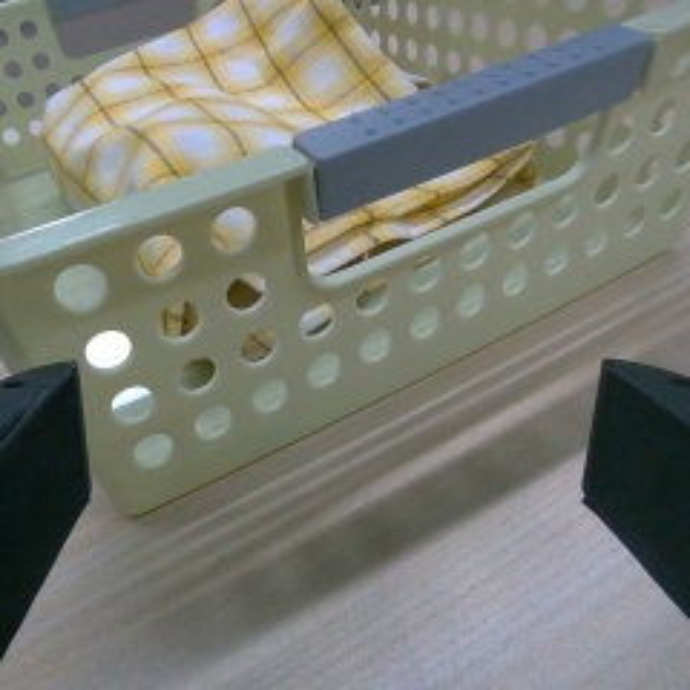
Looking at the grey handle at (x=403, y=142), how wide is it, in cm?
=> 1.5 cm
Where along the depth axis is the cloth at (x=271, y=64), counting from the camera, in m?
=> 0.293 m
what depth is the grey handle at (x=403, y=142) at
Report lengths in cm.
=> 11.0 cm
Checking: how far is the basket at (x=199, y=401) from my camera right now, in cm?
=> 13.9 cm
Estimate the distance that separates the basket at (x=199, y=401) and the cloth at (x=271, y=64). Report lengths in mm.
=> 211 mm
